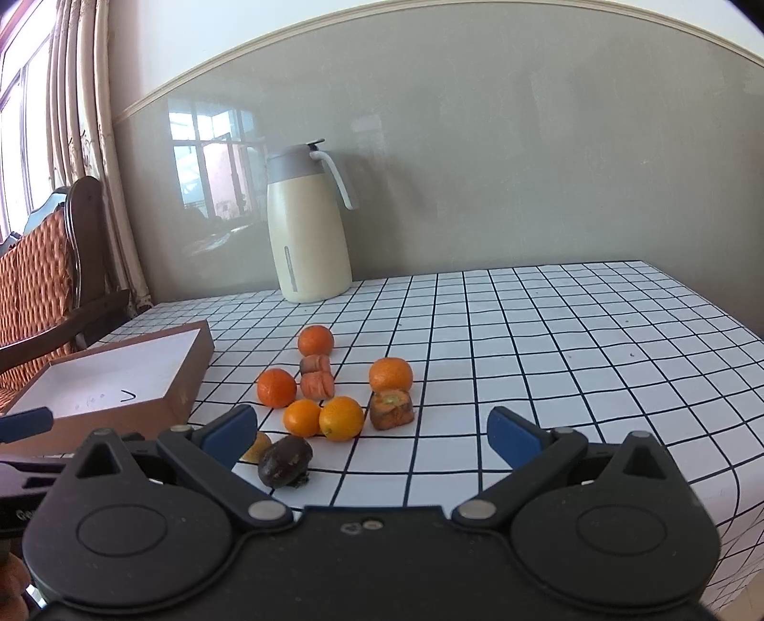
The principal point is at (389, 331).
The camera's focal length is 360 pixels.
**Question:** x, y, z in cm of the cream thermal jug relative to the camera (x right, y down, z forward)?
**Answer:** (-10.9, -13.4, 57.4)

